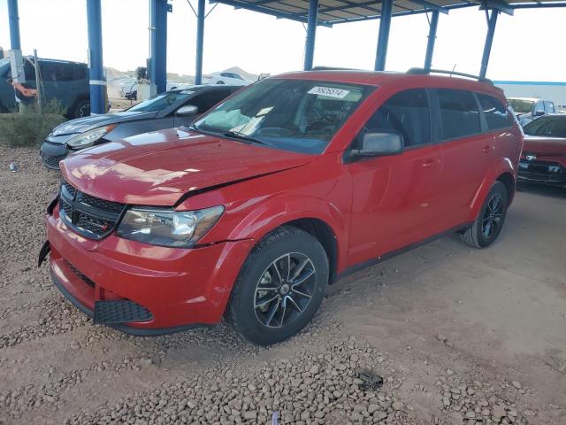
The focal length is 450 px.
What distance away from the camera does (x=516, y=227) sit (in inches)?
239

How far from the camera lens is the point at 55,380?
99.0 inches

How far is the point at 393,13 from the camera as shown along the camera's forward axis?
1845 cm

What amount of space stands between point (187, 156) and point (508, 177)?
3.79 m

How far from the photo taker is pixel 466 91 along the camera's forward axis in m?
4.34

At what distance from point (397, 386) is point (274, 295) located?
0.90 meters

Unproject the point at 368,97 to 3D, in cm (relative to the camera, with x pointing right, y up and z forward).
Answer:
(63, 84, 330)

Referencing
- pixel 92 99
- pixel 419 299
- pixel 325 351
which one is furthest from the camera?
pixel 92 99

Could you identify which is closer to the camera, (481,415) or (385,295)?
(481,415)

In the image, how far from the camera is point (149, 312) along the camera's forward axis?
2.43 metres

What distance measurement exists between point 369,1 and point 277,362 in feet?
50.6

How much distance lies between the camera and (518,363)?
294 centimetres

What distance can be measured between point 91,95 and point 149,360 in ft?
29.2

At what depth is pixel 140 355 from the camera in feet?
9.14

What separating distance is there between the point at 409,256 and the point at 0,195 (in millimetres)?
5143

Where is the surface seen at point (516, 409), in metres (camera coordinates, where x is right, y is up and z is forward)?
(1.30, -1.09, 2.51)

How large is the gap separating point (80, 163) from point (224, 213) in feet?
3.74

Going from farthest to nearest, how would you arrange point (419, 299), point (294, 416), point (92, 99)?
1. point (92, 99)
2. point (419, 299)
3. point (294, 416)

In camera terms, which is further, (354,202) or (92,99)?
(92,99)

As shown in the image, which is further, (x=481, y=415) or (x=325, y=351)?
(x=325, y=351)

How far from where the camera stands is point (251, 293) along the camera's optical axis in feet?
8.66

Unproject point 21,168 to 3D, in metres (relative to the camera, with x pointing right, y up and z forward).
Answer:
(-4.27, 0.71, 7.36)

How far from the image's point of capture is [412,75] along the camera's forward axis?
3.72m
